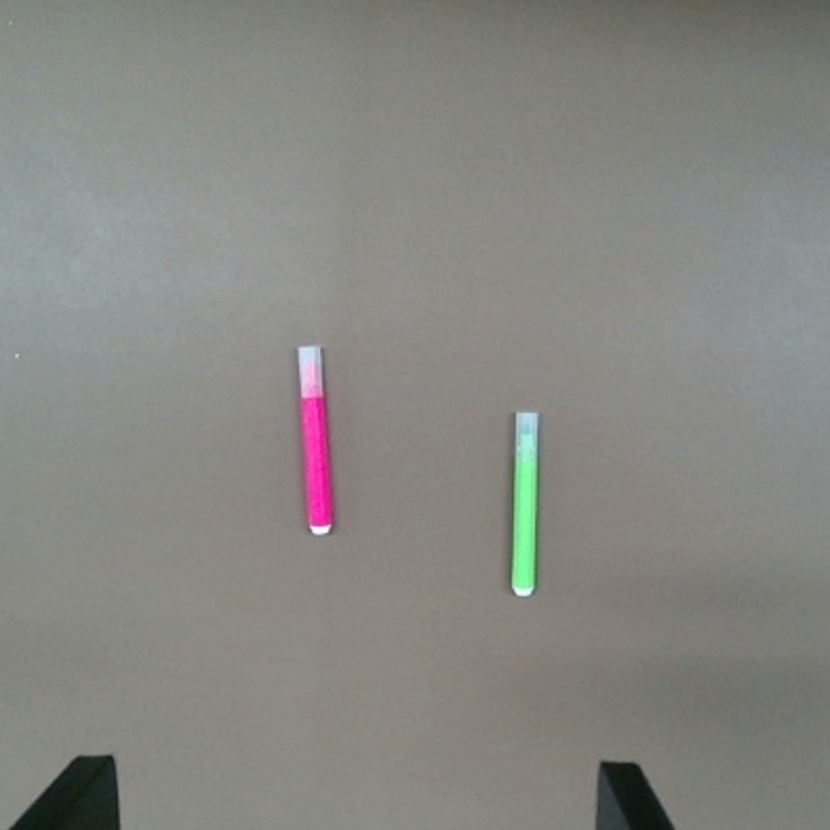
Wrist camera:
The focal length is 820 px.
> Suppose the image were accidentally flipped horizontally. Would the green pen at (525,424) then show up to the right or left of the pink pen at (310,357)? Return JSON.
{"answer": "left"}
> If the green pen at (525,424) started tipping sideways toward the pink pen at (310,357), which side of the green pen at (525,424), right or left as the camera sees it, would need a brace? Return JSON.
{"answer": "left"}
